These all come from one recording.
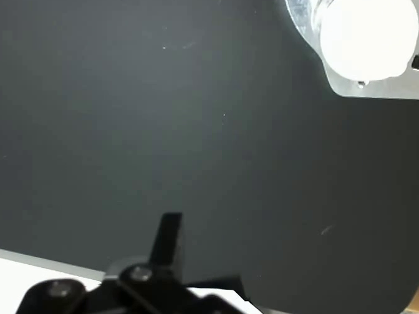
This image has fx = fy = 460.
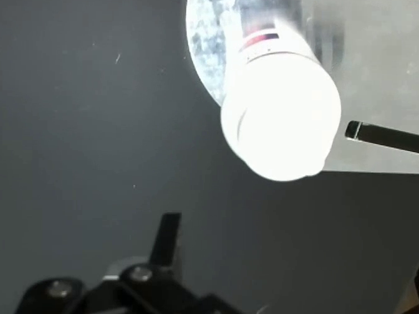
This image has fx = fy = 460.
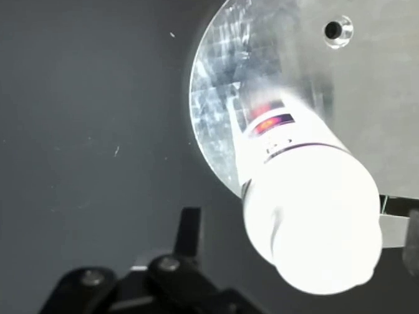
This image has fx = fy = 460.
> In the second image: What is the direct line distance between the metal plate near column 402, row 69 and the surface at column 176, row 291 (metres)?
As the crow flies, the metal plate near column 402, row 69 to the surface at column 176, row 291 is 0.223 m.
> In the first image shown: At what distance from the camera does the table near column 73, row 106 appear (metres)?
The table near column 73, row 106 appears at a camera distance of 0.416 m.
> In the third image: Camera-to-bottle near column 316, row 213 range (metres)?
The camera sees the bottle near column 316, row 213 at a depth of 0.163 m.
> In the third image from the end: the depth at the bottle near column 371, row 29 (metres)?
The bottle near column 371, row 29 appears at a camera distance of 0.248 m.
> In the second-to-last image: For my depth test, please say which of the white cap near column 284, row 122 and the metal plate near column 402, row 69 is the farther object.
Of the white cap near column 284, row 122 and the metal plate near column 402, row 69, the camera is farther from the metal plate.
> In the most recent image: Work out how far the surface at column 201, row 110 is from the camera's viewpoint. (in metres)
Looking through the camera, the surface at column 201, row 110 is about 0.247 m away.
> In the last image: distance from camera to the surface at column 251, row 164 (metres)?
The surface at column 251, row 164 is at a depth of 0.202 m.
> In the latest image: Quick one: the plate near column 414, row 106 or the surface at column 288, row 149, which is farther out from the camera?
Of the surface at column 288, row 149 and the plate near column 414, row 106, the one with the larger depth is the plate near column 414, row 106.
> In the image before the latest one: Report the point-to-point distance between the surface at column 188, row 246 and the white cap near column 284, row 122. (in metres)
The Euclidean distance from the surface at column 188, row 246 to the white cap near column 284, row 122 measures 0.192 m.
